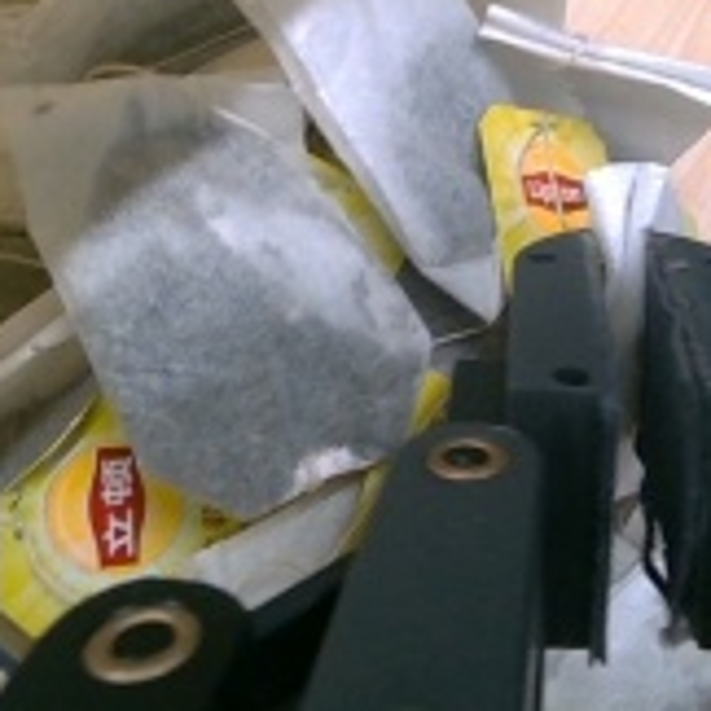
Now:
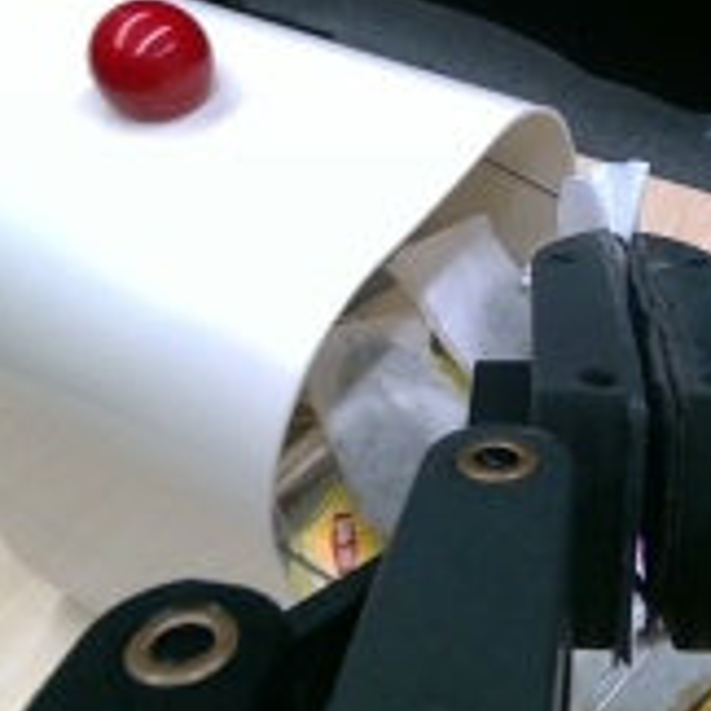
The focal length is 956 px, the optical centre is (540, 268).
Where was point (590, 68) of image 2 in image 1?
out of view
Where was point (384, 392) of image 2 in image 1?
[195, 218]
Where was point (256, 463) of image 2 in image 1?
out of view
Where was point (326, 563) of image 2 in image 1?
[81, 537]
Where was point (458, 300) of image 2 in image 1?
[356, 47]
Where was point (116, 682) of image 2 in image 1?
on the gripper
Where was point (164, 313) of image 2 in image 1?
out of view
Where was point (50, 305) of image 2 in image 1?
out of view
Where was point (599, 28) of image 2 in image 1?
out of view
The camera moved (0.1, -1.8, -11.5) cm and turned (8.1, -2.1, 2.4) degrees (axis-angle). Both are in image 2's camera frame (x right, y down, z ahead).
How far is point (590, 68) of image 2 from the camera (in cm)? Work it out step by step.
In image 1: out of view, so can't triangulate
Estimated depth: about 170.2 cm
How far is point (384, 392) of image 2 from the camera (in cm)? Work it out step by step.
In image 1: (195, 218)
Lens distortion: small
With the camera's turn undone = (195, 218) rotated by (-8.1, 2.1, -2.4) degrees = (234, 367)
Parallax in x = 234 - 384 = -150 px
Pixels from centre = 234 - 540 = -306 px
Depth = (focal length * move right - pixels from centre * move ahead) / parallax = (956 * 0.1 - (-306) * (-11.5)) / (-150) = (95.6 - 3519) / (-150) = -3423.4 / (-150) = 22.8 cm
